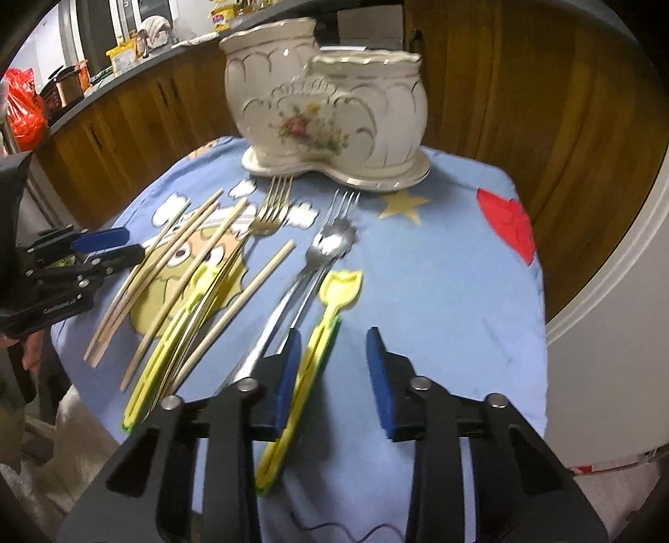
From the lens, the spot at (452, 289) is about 14.9 cm away.
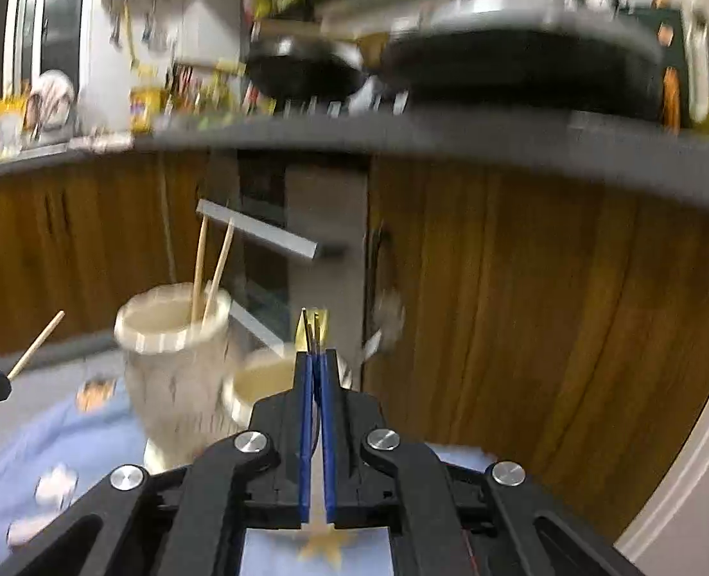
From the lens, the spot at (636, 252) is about 26.0 cm away.
